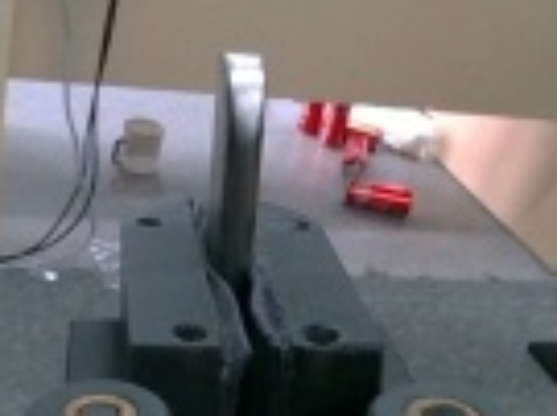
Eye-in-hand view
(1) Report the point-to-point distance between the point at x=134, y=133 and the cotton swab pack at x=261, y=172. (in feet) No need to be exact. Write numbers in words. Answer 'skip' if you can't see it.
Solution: skip
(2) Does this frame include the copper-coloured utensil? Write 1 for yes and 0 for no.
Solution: 0
(3) Find a slim metal utensil and give the pixel. Answer 'skip' if you can't see it.
Solution: x=241, y=146
(4) i need the depth for the point at x=2, y=92
(in feet) No need to be exact. Write numbers in words.
Solution: Four feet.
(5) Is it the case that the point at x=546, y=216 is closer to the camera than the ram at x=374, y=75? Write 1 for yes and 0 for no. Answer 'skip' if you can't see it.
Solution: skip
